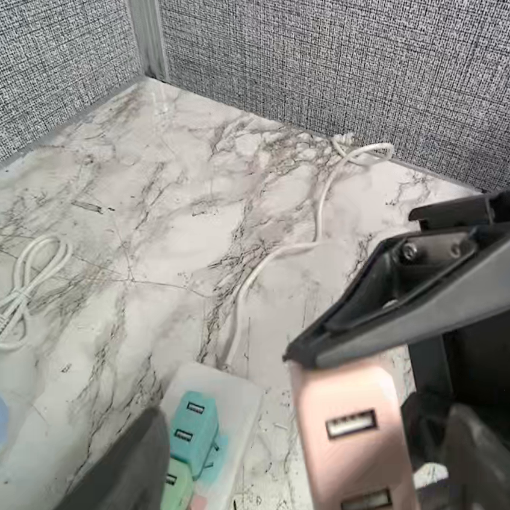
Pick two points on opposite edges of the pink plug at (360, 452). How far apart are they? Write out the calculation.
Actual size ≈ 2.5 cm
Edge pixels: (305, 463), (406, 443)
Size in pixels = √((406 − 305)² + (463 − 443)²) = 103 px
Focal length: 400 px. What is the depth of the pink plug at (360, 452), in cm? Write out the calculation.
Depth = focal length × actual size ÷ size in pixels = 400 × 2.5 ÷ 103 = 9.7 cm
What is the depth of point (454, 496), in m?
0.086
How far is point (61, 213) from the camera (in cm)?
48.8
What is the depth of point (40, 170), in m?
0.537
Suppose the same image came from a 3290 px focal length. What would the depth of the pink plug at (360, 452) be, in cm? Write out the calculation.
Depth = focal length × actual size ÷ size in pixels = 3290 × 2.5 ÷ 103 = 79.9 cm
